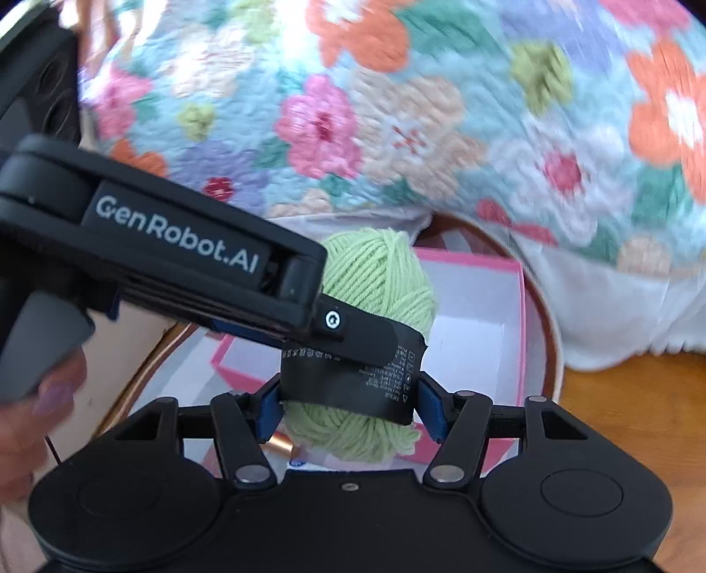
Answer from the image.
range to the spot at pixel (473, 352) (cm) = 38.7
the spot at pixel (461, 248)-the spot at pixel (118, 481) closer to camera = spot at pixel (118, 481)
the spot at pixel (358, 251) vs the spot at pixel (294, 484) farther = spot at pixel (358, 251)
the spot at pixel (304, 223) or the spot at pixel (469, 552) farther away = spot at pixel (304, 223)
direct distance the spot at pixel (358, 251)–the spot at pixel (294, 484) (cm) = 9.6
